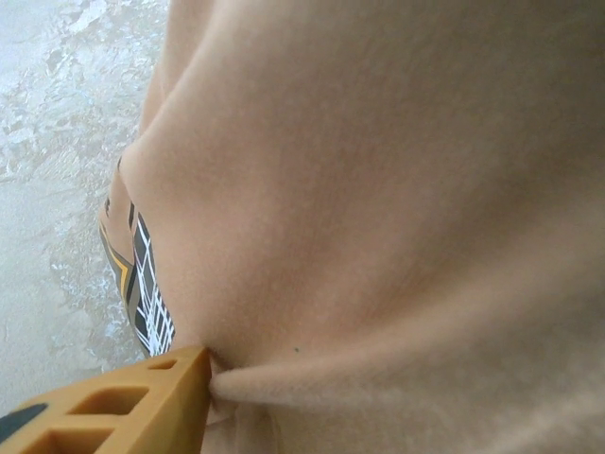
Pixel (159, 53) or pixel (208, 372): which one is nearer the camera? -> Pixel (208, 372)
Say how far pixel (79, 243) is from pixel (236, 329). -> 8.4 inches
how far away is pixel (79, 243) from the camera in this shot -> 9.8 inches
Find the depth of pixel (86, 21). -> 13.2 inches
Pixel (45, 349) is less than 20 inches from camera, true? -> Yes
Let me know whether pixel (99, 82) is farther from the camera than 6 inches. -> Yes
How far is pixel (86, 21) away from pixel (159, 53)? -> 3.1 inches
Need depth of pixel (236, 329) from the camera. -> 3.3 inches
